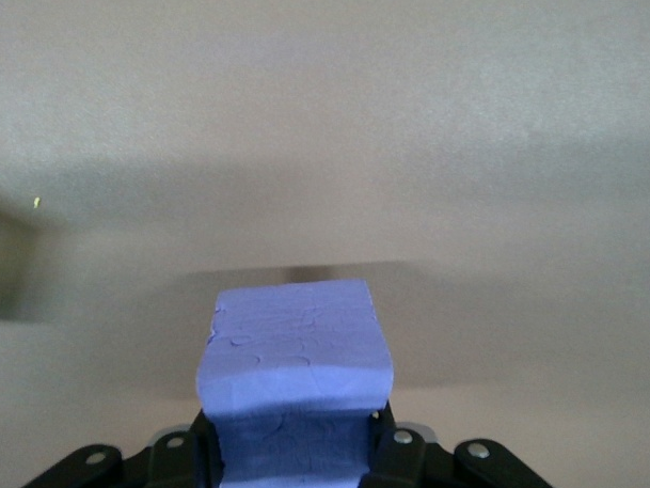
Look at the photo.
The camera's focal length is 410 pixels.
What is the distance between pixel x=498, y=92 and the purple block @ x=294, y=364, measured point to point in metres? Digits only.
0.159
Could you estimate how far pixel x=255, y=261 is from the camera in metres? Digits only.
0.214
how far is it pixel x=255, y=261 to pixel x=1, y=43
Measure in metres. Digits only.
0.154
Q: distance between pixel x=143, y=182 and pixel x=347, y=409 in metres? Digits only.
0.151
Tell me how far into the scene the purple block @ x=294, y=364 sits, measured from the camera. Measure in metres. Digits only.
0.120
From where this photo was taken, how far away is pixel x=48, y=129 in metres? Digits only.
0.200
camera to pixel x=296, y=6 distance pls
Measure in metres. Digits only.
0.187
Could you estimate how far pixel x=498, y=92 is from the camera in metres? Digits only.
0.195
